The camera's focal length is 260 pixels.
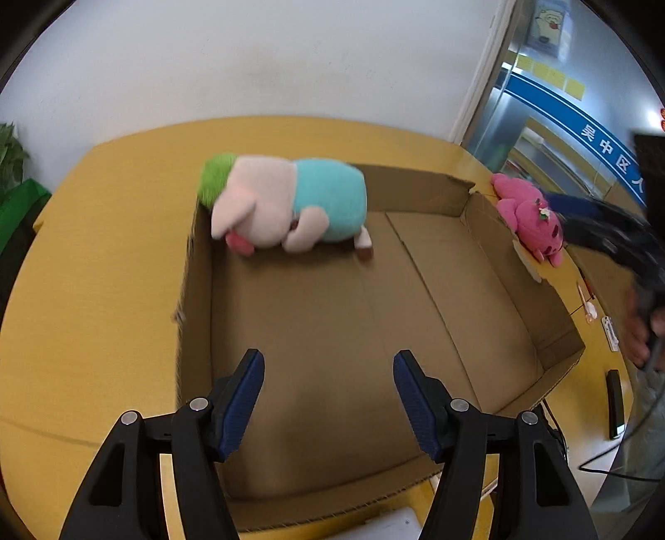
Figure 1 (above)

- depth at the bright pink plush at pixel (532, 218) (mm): 410
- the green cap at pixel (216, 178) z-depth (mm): 188
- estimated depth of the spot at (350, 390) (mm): 211
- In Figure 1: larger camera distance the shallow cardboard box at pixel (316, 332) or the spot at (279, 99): spot at (279, 99)
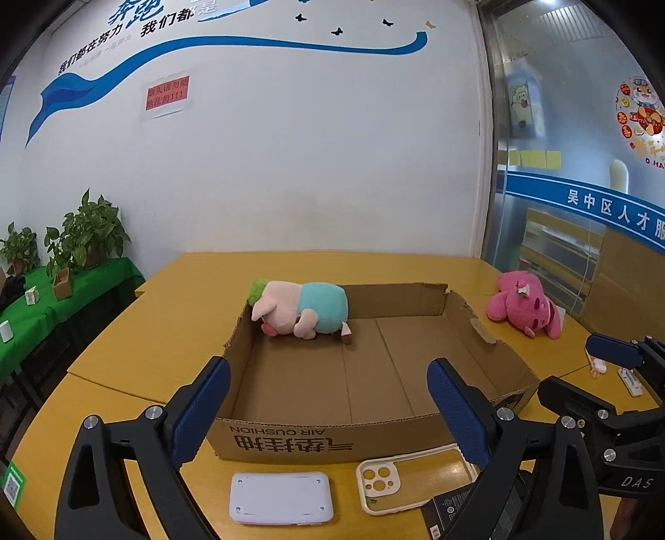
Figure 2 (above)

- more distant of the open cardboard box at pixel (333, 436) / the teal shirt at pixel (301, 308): teal shirt
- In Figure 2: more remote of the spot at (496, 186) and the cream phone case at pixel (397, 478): spot at (496, 186)
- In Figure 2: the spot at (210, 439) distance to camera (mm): 220
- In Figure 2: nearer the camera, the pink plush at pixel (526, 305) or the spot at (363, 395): spot at (363, 395)
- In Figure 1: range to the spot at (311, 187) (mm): 213
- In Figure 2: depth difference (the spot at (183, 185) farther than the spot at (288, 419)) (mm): 568
